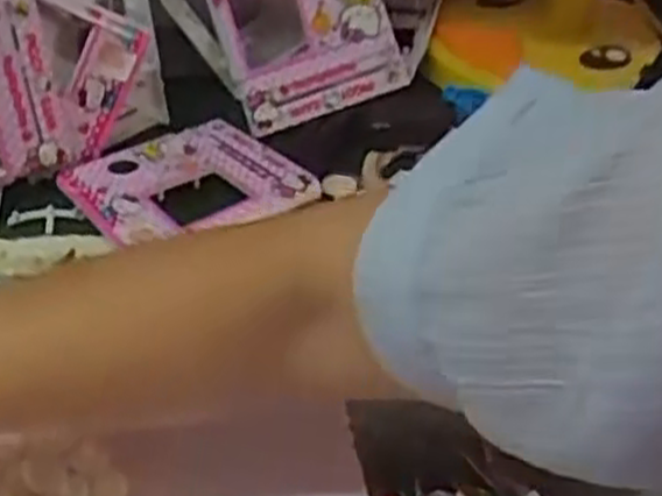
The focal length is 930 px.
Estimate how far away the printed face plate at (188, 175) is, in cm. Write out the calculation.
Edges: (56, 180), (321, 196)
Real size ≈ 17.7 cm
Size in the image = sqrt((321 - 56)^2 + (196 - 180)^2) = 265 px
Depth = focal length * real size / size in the image = 930 * 17.7 / 265 = 62.1 cm
